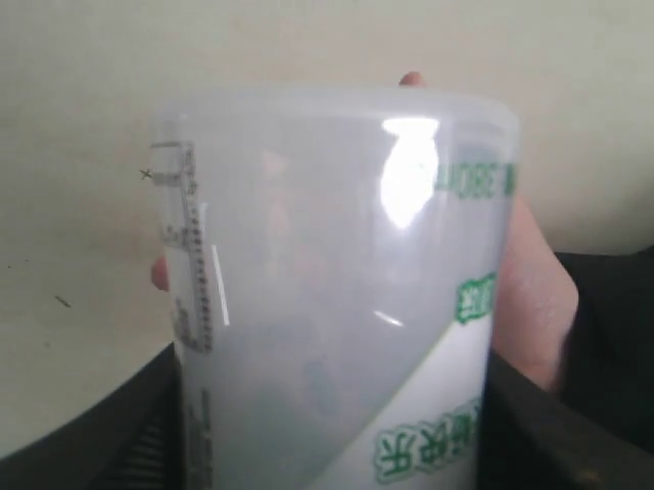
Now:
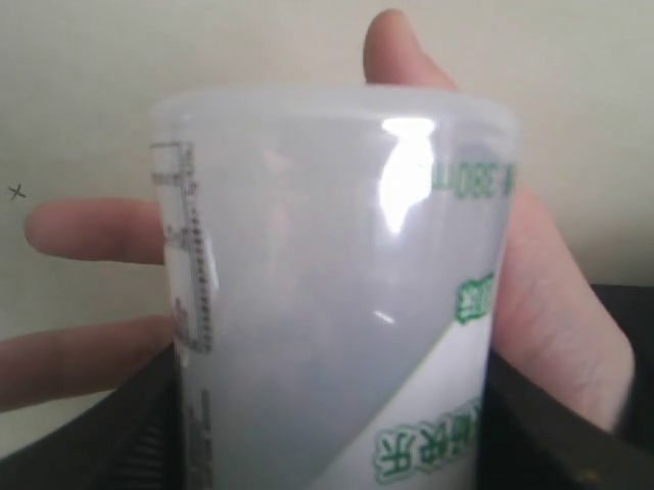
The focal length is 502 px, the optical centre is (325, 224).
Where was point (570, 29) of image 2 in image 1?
[547, 83]
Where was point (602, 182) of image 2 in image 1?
[565, 186]
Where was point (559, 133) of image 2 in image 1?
[537, 151]
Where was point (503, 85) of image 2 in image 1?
[500, 117]
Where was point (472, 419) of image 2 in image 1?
on the gripper
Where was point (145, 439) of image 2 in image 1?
on the gripper
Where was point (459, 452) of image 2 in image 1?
on the gripper
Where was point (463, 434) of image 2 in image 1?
on the gripper
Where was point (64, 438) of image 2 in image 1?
on the gripper
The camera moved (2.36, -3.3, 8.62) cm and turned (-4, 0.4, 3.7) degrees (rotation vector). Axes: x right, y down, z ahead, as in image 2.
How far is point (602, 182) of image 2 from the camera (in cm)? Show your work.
Match in image 1: (565, 186)
Lens distortion: small
Without the rotation = (565, 186) rotated by (4, -0.4, -3.7) degrees = (559, 135)
Disparity in y = 135 − 182 = -47 px
Pixels from centre = 135 − 224 = -89 px
Depth = (focal length × move down − pixels from centre × move ahead) / disparity = (502 × (-3.3) − (-89) × 8.62) / (-47) = (-1656.6 − (-767.18)) / (-47) = -889.42 / (-47) = 18.9 cm
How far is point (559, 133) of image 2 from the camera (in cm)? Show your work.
Match in image 1: (537, 151)
Lens distortion: small
Without the rotation = (537, 151) rotated by (4, -0.4, -3.7) degrees = (529, 101)
Disparity in y = 101 − 133 = -32 px
Pixels from centre = 101 − 224 = -123 px
Depth = (focal length × move down − pixels from centre × move ahead) / disparity = (502 × (-3.3) − (-123) × 8.62) / (-32) = (-1656.6 − (-1060.26)) / (-32) = -596.34 / (-32) = 18.6 cm
